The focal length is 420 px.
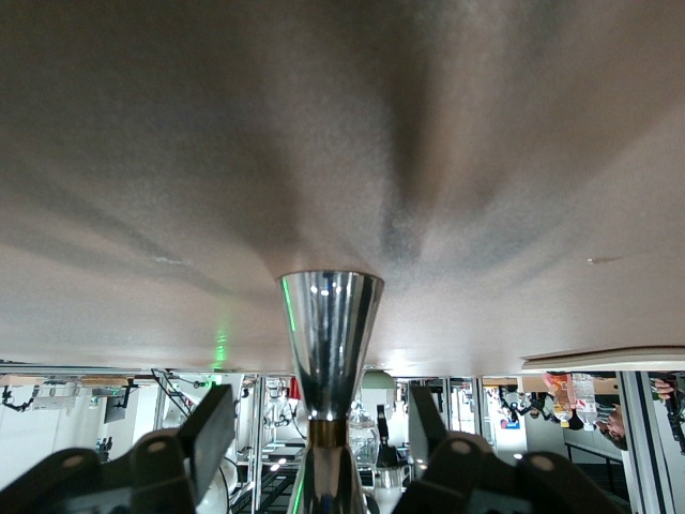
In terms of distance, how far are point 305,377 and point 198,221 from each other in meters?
0.067

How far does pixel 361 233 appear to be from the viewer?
105 millimetres

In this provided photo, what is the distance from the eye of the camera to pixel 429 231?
0.342 ft

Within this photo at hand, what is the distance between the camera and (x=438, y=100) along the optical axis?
58 mm

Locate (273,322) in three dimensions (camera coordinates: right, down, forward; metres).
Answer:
(-0.044, 0.037, 0.253)

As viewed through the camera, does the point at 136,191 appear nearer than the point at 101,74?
No

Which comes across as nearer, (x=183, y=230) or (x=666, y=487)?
(x=183, y=230)

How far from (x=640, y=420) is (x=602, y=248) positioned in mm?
848

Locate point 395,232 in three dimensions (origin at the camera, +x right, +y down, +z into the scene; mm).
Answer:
(13, -7, 105)

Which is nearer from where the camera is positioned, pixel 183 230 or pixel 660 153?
pixel 660 153

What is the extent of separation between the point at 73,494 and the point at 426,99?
115mm

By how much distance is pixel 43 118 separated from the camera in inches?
2.43

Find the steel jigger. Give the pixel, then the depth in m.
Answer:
(330, 321), 0.138 m

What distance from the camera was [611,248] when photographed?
115 mm

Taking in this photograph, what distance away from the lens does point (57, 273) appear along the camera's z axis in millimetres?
145

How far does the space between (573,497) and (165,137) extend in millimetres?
110

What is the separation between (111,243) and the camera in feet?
0.380

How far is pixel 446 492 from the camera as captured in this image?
87 millimetres
